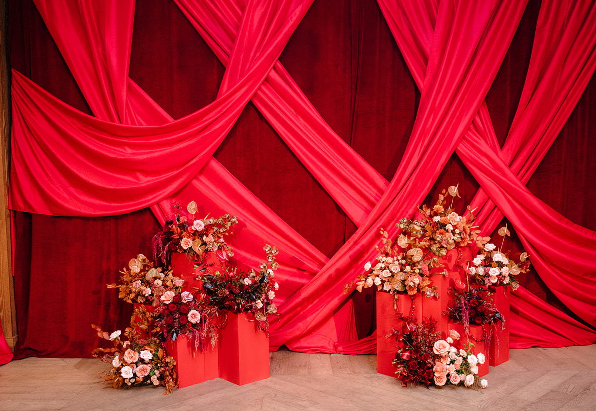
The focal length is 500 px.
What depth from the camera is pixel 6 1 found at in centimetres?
381

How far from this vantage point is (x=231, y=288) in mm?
3114

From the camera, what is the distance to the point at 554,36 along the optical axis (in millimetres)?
3738

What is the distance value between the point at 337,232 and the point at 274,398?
1.40 metres

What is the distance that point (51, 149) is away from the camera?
12.2ft

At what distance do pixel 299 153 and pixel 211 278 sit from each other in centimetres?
118

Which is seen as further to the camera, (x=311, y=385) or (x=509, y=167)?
(x=509, y=167)

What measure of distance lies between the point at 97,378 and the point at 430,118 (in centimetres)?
294

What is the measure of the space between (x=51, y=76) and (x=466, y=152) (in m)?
3.16

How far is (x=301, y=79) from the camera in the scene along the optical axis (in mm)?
3810

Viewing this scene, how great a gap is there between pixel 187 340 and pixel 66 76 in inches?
86.6

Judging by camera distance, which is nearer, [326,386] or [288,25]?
[326,386]

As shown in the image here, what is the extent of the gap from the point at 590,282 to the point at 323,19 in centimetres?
290

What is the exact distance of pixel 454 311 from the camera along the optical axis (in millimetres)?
3083

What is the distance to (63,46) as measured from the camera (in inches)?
145

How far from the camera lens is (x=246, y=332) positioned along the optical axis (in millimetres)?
3128

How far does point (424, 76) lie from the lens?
12.3 feet

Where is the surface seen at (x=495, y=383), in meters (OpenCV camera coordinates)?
(1.23, 1.11, 3.04)

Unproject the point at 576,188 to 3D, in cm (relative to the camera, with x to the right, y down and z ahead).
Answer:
(221, -13, 386)

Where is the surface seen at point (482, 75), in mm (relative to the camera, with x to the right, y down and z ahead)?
(1392, -979, 3705)

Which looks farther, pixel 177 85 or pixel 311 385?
pixel 177 85
